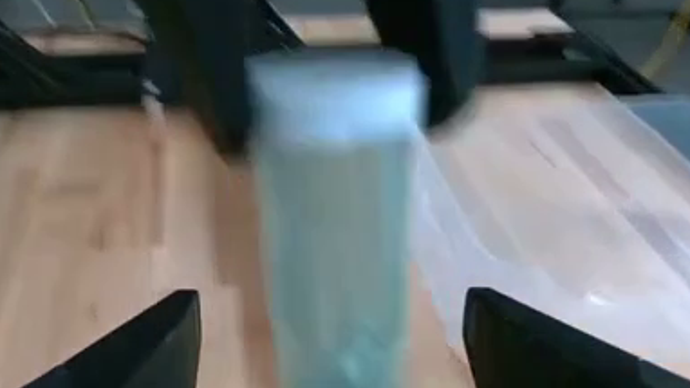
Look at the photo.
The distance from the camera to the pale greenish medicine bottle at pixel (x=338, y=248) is 0.090 m.
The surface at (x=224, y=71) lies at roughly 0.080 m from the camera.
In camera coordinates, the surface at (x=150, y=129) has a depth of 0.452 m.
